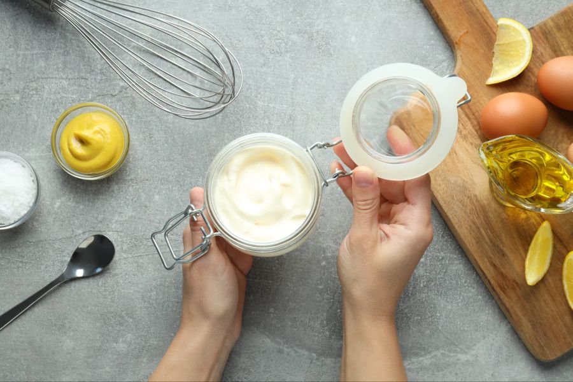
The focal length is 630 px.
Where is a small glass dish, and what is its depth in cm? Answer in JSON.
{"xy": [65, 122], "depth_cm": 58.9}
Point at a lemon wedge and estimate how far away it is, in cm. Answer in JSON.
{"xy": [510, 51], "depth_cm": 56.8}
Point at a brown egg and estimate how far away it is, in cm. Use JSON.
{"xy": [514, 116], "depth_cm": 54.4}
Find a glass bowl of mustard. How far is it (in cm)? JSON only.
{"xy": [90, 141], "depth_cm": 56.4}
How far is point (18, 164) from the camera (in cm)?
58.5
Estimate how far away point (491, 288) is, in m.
0.58
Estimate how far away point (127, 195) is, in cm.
59.9
